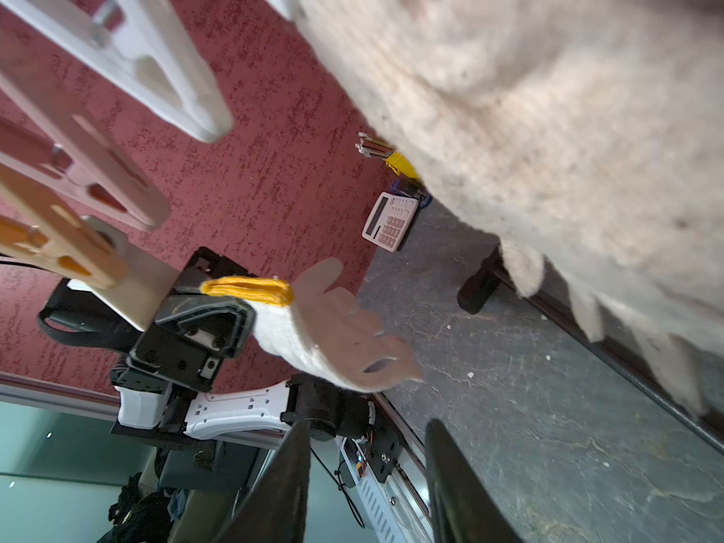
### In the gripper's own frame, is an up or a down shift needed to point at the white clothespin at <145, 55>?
up

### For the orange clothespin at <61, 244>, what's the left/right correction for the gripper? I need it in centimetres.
18.0 centimetres left

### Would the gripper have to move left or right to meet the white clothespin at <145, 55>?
left

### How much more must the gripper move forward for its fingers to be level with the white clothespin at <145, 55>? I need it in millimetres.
around 36 millimetres

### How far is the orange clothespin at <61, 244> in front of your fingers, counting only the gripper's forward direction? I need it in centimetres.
around 10.1 centimetres

